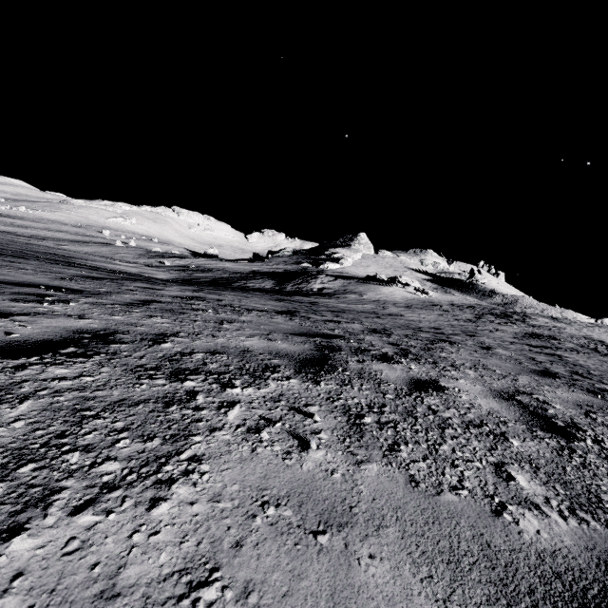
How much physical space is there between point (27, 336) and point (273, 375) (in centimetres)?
184

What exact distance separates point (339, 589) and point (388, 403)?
1629mm

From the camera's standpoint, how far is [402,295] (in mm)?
28531

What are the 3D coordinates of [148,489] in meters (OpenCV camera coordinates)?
(-0.54, 0.65, 1.07)

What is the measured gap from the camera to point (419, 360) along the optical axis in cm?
431

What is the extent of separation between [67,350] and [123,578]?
1.87 metres

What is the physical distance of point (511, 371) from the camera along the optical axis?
4.89 metres

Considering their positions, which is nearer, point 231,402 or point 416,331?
point 231,402

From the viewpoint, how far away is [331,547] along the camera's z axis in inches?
38.9

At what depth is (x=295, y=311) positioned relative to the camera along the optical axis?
7977 millimetres

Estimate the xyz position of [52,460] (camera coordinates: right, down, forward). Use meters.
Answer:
(-0.92, 0.57, 1.11)

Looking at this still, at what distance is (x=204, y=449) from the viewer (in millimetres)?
1349

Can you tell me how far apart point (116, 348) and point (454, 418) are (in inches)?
106

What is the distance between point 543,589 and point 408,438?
887mm

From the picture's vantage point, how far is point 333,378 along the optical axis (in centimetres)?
272

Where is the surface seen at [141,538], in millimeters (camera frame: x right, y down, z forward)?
(-475, 683, 887)

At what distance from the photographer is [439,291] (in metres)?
54.5

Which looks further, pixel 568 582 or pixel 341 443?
pixel 341 443

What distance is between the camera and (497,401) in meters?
3.07

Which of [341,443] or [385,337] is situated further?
[385,337]

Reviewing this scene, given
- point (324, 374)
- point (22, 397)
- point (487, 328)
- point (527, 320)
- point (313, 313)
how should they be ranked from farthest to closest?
point (527, 320)
point (487, 328)
point (313, 313)
point (324, 374)
point (22, 397)

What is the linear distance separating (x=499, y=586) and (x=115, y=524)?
1.22m

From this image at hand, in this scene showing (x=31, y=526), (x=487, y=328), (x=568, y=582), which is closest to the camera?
(x=31, y=526)
